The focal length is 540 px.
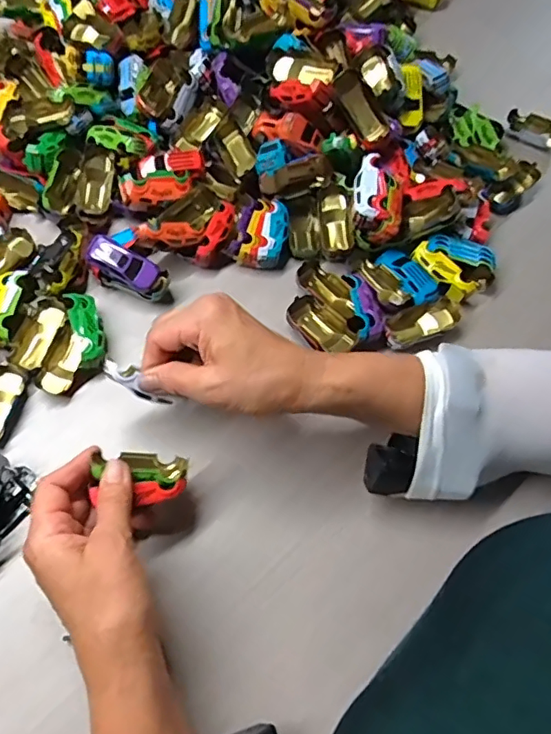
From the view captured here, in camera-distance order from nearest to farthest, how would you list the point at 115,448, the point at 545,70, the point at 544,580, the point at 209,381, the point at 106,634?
the point at 544,580, the point at 106,634, the point at 209,381, the point at 115,448, the point at 545,70

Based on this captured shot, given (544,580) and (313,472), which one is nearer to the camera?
(544,580)

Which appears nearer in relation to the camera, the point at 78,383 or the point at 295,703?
the point at 295,703

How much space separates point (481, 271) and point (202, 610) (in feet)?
1.188

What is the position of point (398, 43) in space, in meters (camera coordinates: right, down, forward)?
(0.123, -0.329, 0.567)

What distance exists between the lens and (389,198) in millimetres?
484

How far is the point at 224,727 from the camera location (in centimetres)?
32.7

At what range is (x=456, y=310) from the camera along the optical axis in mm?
466

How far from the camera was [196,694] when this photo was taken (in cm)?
33.7

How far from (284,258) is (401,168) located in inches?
5.67

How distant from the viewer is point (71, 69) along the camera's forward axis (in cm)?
51.6

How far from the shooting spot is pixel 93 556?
294mm

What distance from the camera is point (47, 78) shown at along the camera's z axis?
1.743ft

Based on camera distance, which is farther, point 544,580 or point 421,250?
point 421,250

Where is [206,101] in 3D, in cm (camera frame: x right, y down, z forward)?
(-7.1, -26.5, 54.0)

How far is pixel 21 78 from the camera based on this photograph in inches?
20.99

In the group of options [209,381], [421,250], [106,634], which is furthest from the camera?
[421,250]

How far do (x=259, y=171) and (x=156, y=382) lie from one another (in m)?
0.233

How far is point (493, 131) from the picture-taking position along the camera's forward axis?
53.3 centimetres

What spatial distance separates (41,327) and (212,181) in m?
0.221

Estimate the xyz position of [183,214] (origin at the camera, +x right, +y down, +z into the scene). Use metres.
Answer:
(-0.086, -0.140, 0.495)

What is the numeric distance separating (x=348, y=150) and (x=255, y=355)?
254 mm

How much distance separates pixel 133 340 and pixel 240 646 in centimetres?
24.8
